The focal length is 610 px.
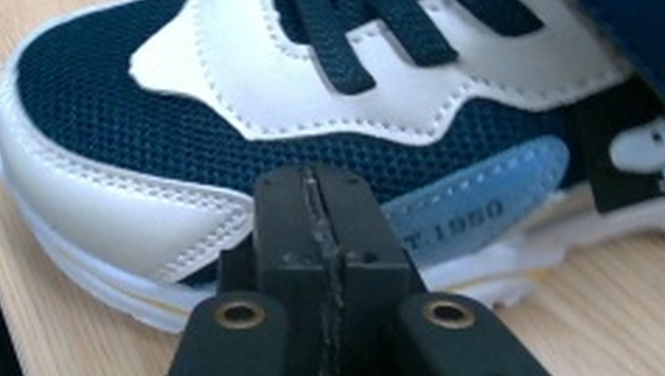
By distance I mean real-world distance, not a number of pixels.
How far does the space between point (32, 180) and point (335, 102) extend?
6.6cm

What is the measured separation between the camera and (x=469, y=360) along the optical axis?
6.5cm

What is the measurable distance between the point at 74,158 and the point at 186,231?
2.9 centimetres

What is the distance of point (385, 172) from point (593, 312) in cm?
6.2

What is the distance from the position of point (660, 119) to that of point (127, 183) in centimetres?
10.3

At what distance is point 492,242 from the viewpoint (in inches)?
5.47

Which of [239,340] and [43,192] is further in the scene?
[43,192]

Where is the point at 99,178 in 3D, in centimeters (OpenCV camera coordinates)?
(-4.8, -0.2, 12.0)

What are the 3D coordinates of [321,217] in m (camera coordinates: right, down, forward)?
(-0.002, 0.004, 0.089)

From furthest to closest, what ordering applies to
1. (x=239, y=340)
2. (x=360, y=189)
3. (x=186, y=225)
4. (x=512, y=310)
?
(x=512, y=310) > (x=186, y=225) > (x=360, y=189) > (x=239, y=340)

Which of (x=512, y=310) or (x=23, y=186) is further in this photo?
(x=512, y=310)

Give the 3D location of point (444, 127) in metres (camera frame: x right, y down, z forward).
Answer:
(0.022, -0.012, 0.124)

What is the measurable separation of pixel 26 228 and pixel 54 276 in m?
0.017

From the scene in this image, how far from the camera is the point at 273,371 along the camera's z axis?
62 mm

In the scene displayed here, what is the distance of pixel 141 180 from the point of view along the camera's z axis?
0.120 metres

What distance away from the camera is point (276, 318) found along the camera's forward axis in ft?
0.230

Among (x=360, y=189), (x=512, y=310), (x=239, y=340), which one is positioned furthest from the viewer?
(x=512, y=310)

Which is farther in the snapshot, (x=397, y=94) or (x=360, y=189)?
(x=397, y=94)

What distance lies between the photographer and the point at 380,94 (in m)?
0.125

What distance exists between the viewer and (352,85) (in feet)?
0.407

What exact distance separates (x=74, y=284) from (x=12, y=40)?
9.3cm

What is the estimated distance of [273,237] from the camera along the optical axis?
0.273 feet

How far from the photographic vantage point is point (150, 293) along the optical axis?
0.128 meters
